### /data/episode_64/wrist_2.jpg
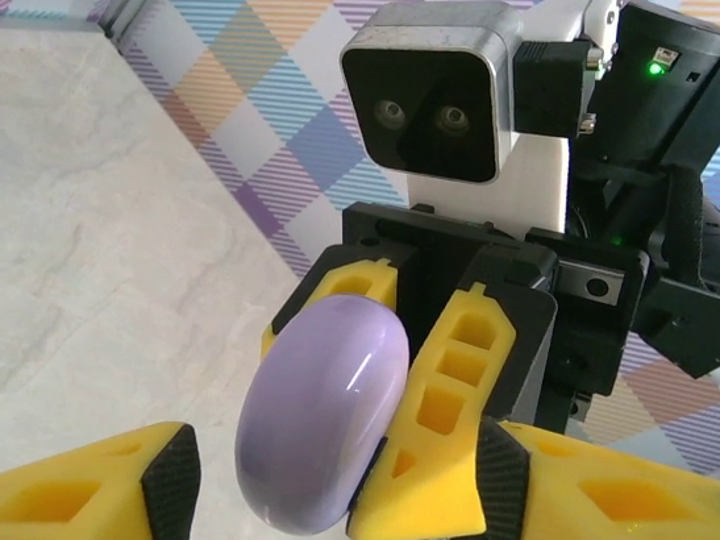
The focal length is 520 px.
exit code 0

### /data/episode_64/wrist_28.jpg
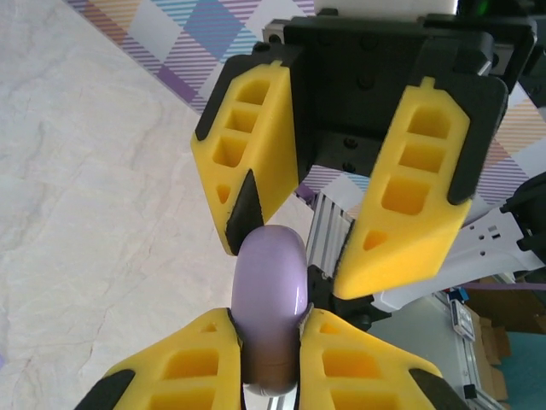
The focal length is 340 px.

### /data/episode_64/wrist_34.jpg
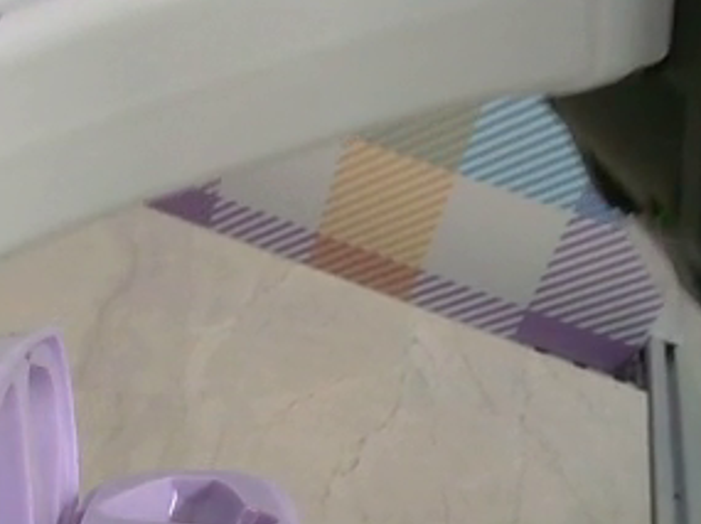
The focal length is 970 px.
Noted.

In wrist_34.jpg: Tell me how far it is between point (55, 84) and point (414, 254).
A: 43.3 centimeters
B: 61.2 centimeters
B
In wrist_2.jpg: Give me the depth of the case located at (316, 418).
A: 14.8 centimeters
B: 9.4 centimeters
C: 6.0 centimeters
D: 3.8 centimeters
B
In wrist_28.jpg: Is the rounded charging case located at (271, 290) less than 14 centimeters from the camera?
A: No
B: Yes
B
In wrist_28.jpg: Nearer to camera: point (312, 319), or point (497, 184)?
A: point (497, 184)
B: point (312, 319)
B
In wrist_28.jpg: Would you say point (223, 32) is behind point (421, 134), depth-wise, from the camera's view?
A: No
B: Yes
B
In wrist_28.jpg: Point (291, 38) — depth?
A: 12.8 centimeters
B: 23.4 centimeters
A
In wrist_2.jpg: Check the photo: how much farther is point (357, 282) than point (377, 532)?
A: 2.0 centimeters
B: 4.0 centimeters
B
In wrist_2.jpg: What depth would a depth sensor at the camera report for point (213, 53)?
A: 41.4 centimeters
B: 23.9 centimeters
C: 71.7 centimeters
C
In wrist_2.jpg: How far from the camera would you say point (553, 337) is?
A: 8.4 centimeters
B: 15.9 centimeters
B
